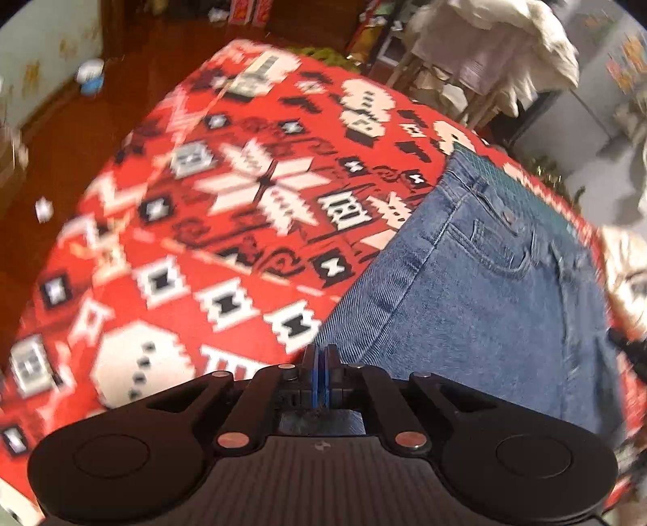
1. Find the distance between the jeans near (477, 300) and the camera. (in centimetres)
around 22.3 centimetres
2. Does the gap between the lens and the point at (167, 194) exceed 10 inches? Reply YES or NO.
NO
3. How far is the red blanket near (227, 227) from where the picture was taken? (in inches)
around 7.5 inches
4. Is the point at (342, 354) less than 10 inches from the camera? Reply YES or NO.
YES
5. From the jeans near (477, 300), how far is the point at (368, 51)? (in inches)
around 62.6 inches
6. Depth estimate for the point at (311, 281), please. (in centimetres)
around 19.5 centimetres
